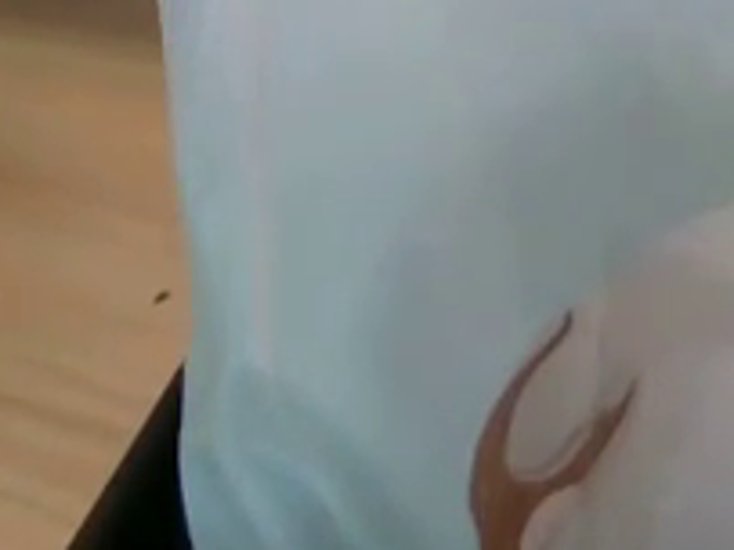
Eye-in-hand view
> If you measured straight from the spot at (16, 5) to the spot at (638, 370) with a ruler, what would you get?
Approximately 58.7 centimeters
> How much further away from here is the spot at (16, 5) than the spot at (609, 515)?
Approximately 53.9 centimeters
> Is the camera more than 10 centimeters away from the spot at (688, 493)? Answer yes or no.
No
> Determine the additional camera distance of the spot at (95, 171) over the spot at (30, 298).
Approximately 7.1 centimeters
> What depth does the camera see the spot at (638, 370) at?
Approximately 6.9 centimeters
